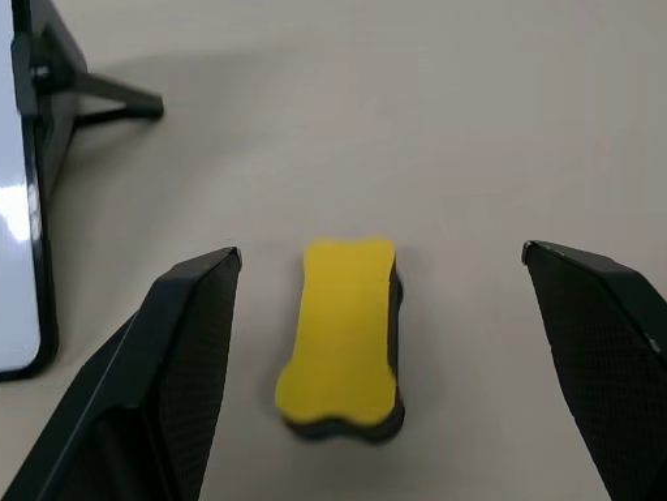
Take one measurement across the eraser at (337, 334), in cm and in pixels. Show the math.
True size ≈ 6.8 cm
Edges: (336, 240), (340, 435)
Size in pixels = √((340 - 336)² + (435 - 240)²) = 195 px
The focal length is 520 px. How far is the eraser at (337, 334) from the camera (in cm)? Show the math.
Depth = focal length × true size / size in pixels = 520 × 6.8 / 195 = 18.1 cm
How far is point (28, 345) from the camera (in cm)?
18.7
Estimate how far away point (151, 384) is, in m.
0.06
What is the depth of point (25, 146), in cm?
19.1
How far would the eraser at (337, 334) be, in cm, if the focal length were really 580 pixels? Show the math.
Depth = focal length × true size / size in pixels = 580 × 6.8 / 195 = 20.2 cm
